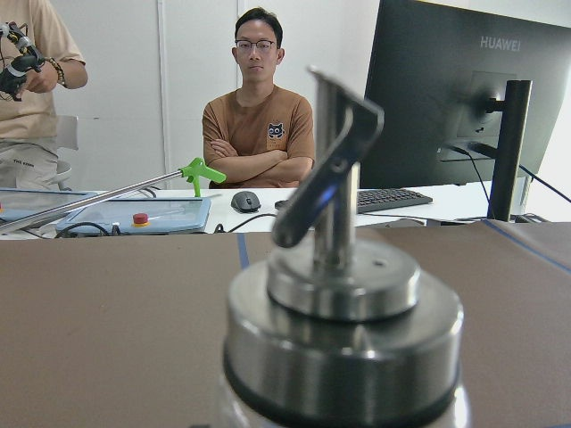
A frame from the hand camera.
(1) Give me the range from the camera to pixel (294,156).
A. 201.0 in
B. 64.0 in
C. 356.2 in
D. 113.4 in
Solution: B
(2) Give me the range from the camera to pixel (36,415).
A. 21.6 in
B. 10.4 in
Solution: B
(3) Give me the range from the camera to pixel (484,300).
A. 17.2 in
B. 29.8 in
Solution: A
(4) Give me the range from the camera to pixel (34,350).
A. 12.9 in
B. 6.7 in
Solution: A
